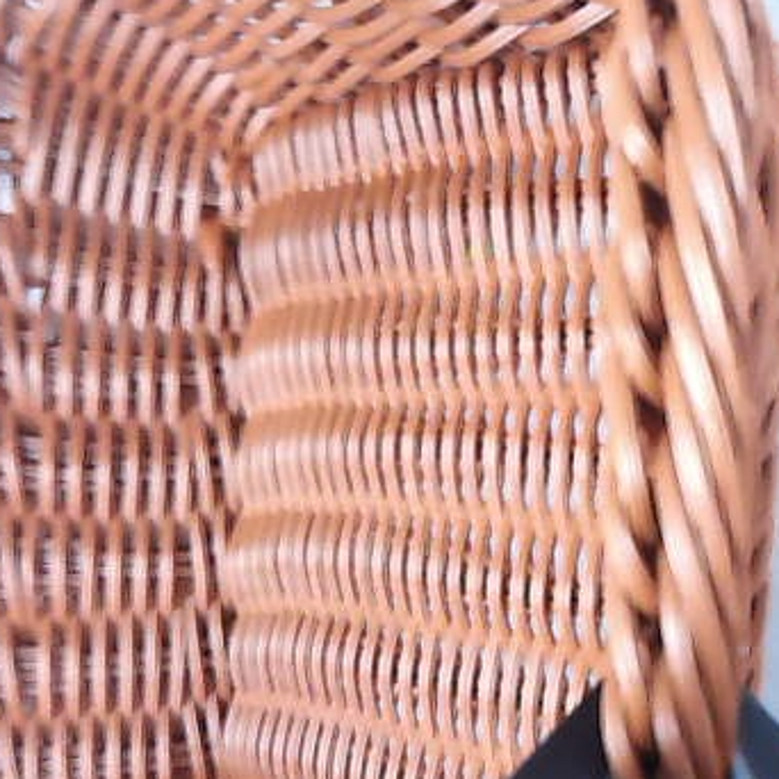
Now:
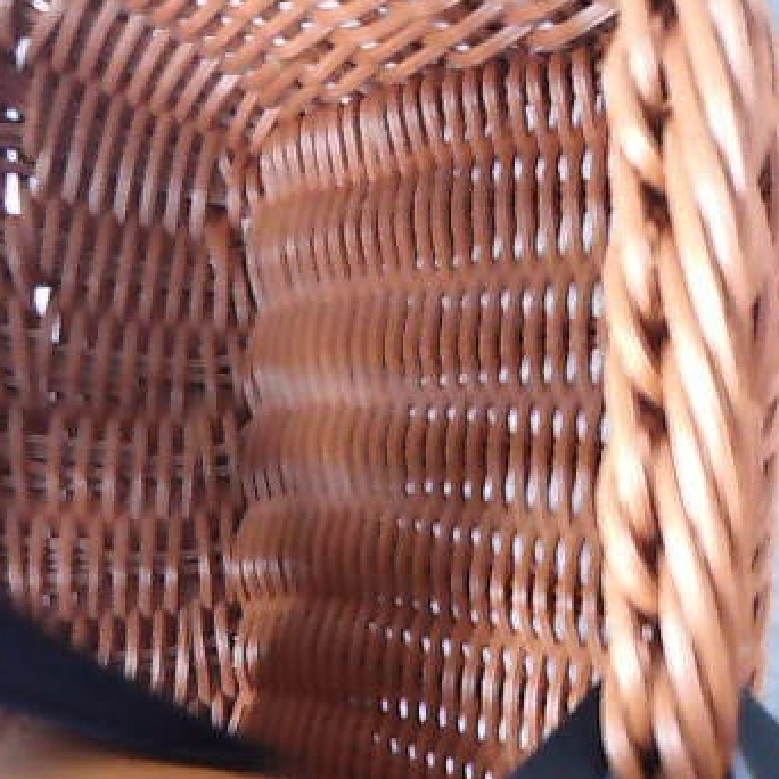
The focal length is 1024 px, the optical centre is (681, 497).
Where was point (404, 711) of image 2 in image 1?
moved
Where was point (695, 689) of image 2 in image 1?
moved
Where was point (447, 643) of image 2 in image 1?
moved
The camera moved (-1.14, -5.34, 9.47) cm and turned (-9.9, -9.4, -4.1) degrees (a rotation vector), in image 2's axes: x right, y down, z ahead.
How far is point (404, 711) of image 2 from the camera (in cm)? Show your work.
Match in image 1: it moved, so can't triangulate
Depth by eye ≈ 20.1 cm
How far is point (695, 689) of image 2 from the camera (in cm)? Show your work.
Match in image 1: it moved, so can't triangulate
Depth by eye ≈ 9.5 cm
